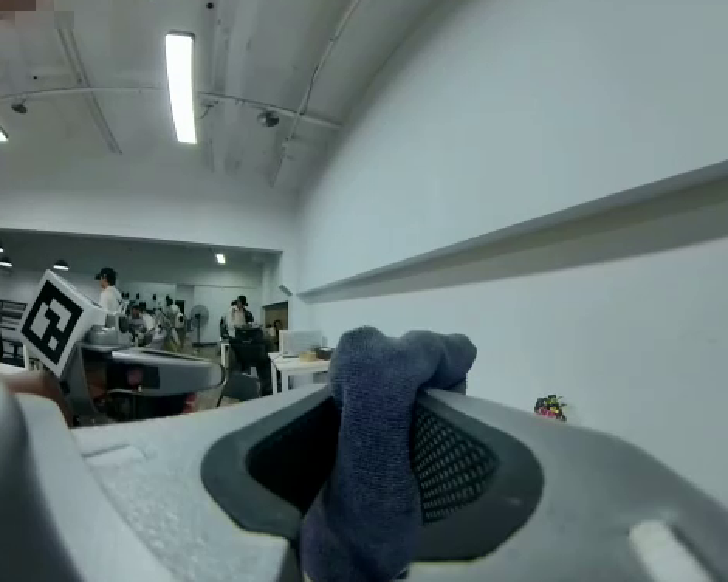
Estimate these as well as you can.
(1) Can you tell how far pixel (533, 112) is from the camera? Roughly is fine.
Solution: Around 54 centimeters
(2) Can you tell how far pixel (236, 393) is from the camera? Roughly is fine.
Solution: Around 153 centimeters
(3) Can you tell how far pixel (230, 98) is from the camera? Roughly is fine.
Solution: Around 150 centimeters
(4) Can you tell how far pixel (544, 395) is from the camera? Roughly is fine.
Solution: Around 70 centimeters
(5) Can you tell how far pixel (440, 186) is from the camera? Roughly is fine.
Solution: Around 95 centimeters
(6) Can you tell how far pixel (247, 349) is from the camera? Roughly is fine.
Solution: Around 254 centimeters
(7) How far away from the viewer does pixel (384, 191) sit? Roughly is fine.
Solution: Around 133 centimeters
